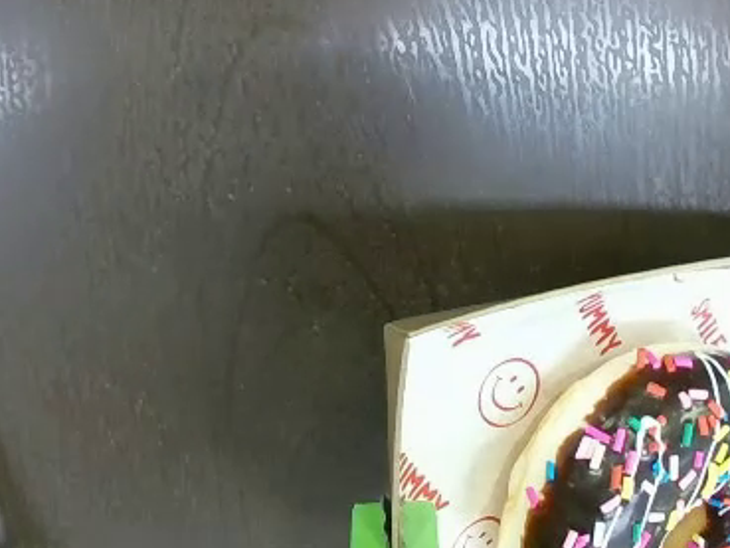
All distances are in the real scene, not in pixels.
Input: How far would I have to move to get from the point at <456, 169> to the point at <422, 275> in a straight line?
Output: 0.031 m
Input: Nearer to camera: the point at <440, 14>, or the point at <220, 438>?
1: the point at <440, 14>
2: the point at <220, 438>
Output: 1: the point at <440, 14>
Input: How far off is the point at <456, 169> from whoever took this picture?
1: 0.383 m
2: 0.184 m
3: 0.801 m
Output: 2: 0.184 m
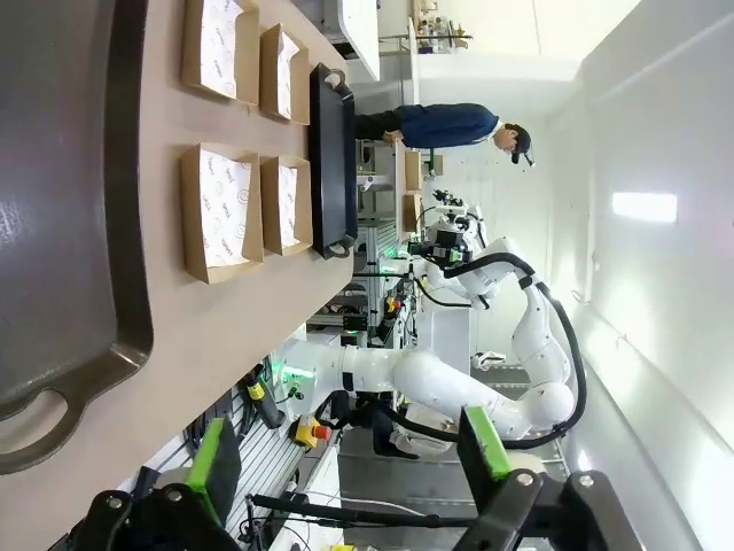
Input: How far would I have to move to get from the point at <635, 323> to the point at <59, 95> in a straight line?
1: 1.613 m
2: 3.439 m
Output: 2: 3.439 m
Input: Nearer to camera: the point at <496, 167>, or the point at <635, 323>?
1: the point at <635, 323>
2: the point at <496, 167>
Output: 1: the point at <635, 323>
Input: How far off is the point at <59, 95> from whoever took this picture?
1: 0.422 m
2: 0.225 m
3: 0.120 m
Output: 2: 0.225 m
